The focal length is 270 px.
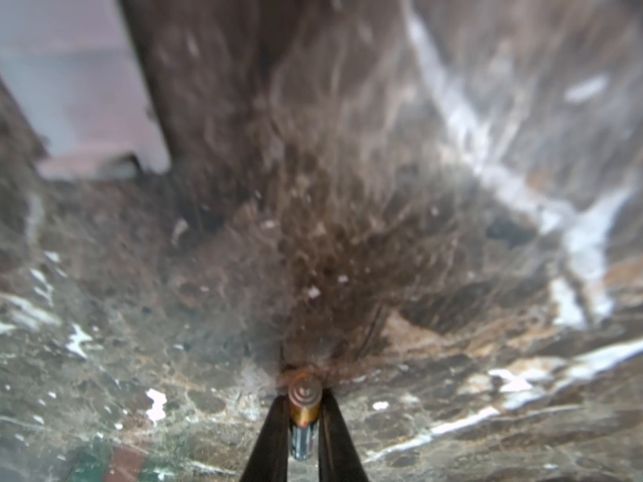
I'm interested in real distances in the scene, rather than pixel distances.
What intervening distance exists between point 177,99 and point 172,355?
0.255 feet

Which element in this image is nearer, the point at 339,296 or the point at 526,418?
the point at 339,296

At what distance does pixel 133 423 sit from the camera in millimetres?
126

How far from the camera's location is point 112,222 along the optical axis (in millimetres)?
60

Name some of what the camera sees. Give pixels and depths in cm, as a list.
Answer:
- gold-banded battery (303, 397): 8.3 cm

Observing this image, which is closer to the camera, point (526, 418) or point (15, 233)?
point (15, 233)

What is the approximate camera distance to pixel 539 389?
0.079 metres

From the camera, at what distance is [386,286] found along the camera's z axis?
0.207ft

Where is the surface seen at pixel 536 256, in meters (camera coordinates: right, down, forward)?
(0.041, 0.003, 0.055)

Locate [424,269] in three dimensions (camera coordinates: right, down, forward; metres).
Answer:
(0.022, 0.006, 0.059)

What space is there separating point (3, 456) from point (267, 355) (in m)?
0.299

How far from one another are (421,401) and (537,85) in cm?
8.4

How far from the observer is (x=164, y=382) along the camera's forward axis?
0.099m

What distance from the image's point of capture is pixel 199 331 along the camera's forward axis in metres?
0.079

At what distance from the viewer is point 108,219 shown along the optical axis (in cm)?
5.9

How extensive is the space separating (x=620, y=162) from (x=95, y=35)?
0.271 ft

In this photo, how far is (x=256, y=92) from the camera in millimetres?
43

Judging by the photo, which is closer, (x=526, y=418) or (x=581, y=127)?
(x=581, y=127)
